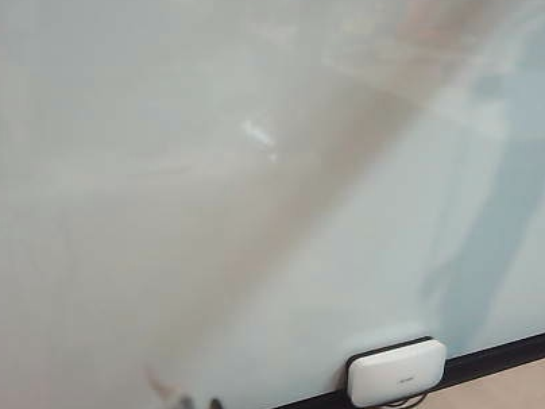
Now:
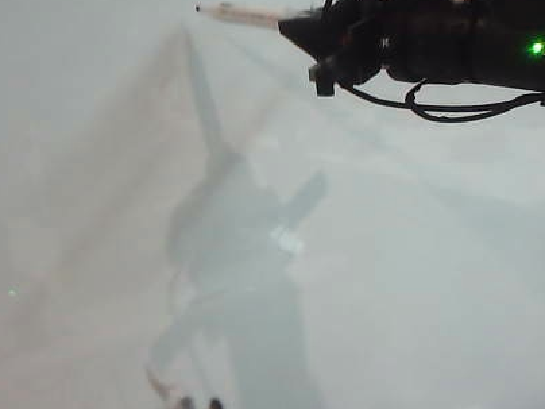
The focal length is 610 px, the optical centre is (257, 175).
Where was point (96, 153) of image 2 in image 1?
out of view
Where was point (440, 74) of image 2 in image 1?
moved
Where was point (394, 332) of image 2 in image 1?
[359, 238]
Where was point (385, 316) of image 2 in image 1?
[354, 221]
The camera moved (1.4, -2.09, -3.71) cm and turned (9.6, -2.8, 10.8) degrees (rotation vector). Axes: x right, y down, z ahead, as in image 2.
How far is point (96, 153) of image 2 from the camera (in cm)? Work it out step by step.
Match in image 1: out of view, so can't triangulate
Depth ≈ 54.0 cm
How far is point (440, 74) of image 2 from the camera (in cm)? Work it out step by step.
Match in image 1: it moved, so can't triangulate
Depth ≈ 38.8 cm
